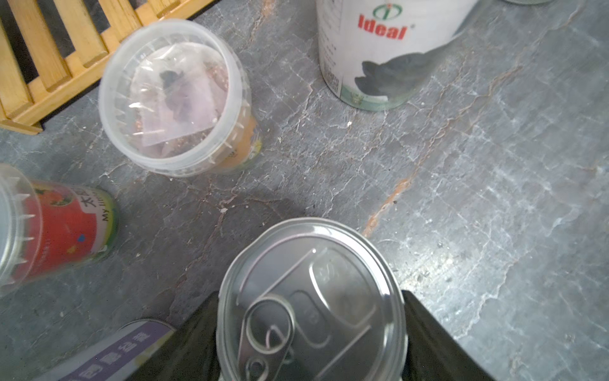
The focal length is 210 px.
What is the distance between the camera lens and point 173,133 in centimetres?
10.1

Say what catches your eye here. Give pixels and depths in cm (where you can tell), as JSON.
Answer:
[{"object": "grey stone-patterned floor", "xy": [494, 197], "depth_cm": 14.3}, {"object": "silver pull-tab tin", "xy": [310, 316]}]

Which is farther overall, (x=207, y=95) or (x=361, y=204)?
(x=361, y=204)

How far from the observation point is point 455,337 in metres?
0.135

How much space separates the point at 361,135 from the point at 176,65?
0.383ft

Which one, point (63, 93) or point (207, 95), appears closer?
point (207, 95)

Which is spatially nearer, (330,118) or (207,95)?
(207,95)

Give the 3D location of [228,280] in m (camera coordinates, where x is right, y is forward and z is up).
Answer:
(-0.032, 0.086, -0.036)

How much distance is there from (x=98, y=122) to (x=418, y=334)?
0.811 ft

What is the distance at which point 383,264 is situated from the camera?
0.267ft

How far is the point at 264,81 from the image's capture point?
16.4 cm

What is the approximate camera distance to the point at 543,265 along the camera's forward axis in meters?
0.137

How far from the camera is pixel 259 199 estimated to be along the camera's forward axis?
0.508 feet

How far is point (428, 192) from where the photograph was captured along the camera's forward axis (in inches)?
5.77

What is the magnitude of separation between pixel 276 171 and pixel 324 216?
0.152 feet

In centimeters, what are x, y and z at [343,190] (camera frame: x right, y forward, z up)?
(2.5, 15.1, -0.4)

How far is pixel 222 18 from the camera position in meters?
0.172

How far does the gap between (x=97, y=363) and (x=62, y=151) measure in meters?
0.155
